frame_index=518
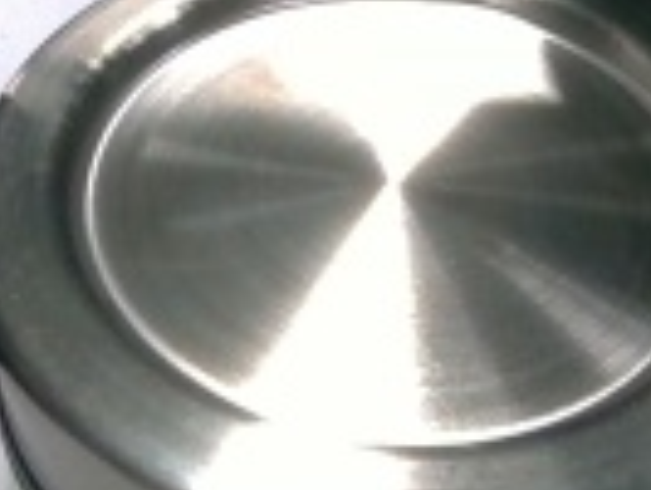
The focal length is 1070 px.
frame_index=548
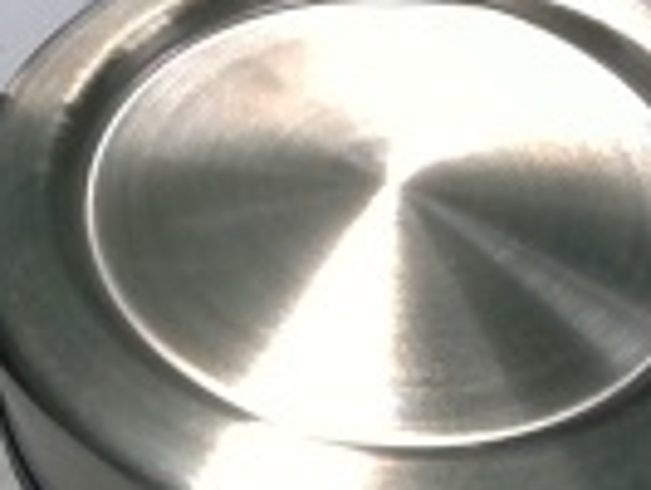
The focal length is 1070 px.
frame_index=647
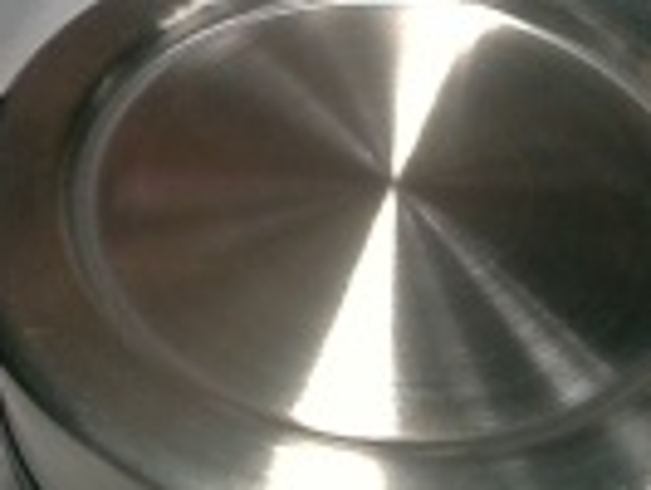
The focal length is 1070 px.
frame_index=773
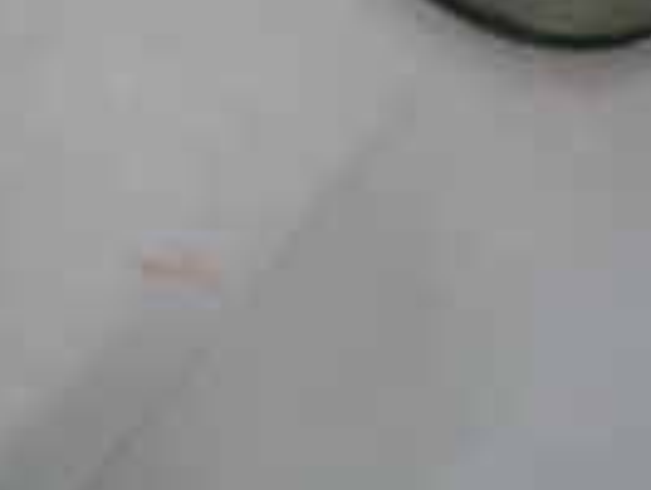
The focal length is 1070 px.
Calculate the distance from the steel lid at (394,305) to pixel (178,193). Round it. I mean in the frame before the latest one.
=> Close to 0.02 m.
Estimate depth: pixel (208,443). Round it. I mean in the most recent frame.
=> Somewhere near 0.15 m.
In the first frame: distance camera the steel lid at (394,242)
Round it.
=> It's 0.09 m away.
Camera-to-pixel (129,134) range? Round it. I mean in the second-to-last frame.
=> It's 0.10 m away.
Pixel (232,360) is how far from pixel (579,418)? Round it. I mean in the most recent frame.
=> Roughly 0.05 m in a straight line.
